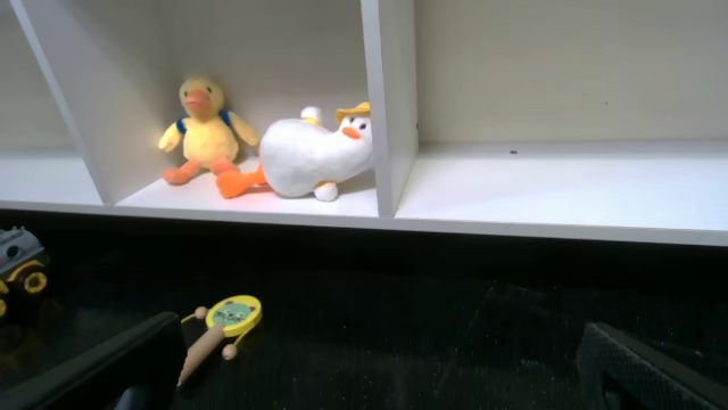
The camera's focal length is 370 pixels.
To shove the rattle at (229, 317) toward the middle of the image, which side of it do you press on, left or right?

left

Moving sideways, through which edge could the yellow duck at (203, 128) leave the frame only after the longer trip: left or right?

right

